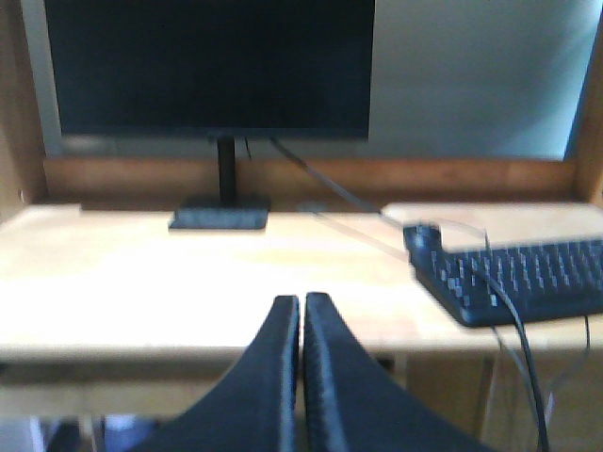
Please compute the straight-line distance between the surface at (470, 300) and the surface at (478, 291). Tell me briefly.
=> The surface at (478, 291) lies at a distance from the surface at (470, 300) of about 23 mm.
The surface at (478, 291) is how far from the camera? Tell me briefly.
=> In this image, the depth of the surface at (478, 291) is roughly 586 mm.
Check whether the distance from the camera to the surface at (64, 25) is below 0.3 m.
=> no
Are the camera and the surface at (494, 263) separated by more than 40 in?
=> no
